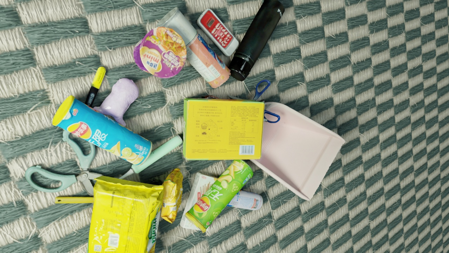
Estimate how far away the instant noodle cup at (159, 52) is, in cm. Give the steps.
Edges: (133, 52), (186, 52)
Actual span across the view: about 12.5 cm
Apparent span = 186 - 133 = 53 px
Focal length: about 320 px
Distance = focal length * actual span / apparent span = 320 * 12.5 / 53 = 75.5 cm
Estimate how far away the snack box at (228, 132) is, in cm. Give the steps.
Edges: (183, 129), (262, 129)
Actual span across the view: about 21.2 cm
Apparent span = 262 - 183 = 79 px
Distance = focal length * actual span / apparent span = 320 * 21.2 / 79 = 85.9 cm
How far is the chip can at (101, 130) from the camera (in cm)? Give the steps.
Edges: (58, 108), (150, 154)
Actual span across the view: about 23.0 cm
Apparent span = sqrt((150 - 58)^2 + (154 - 108)^2) = 103 px
Distance = focal length * actual span / apparent span = 320 * 23.0 / 103 = 71.5 cm
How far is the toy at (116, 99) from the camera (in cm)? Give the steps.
Edges: (130, 79), (110, 116)
Actual span across the view: about 9.7 cm
Apparent span = sqrt((130 - 110)^2 + (116 - 79)^2) = 42 px
Distance = focal length * actual span / apparent span = 320 * 9.7 / 42 = 73.9 cm
